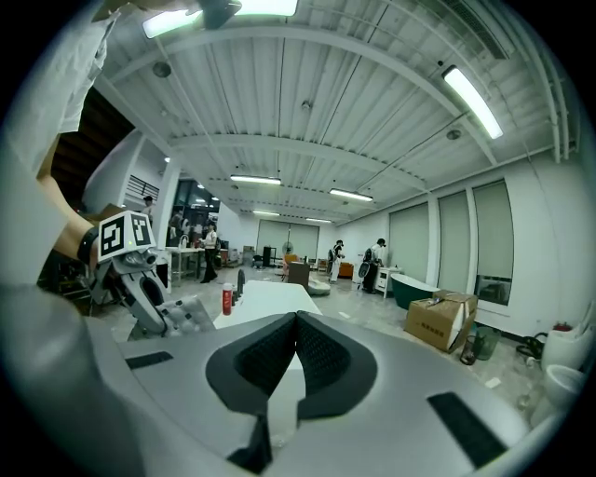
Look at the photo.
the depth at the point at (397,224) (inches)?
150.7
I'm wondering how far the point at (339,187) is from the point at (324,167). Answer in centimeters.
106.4
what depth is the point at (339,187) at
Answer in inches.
146.6
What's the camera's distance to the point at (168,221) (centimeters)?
220.8
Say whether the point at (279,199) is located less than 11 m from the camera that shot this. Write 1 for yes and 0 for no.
1
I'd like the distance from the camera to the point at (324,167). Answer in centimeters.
283.7
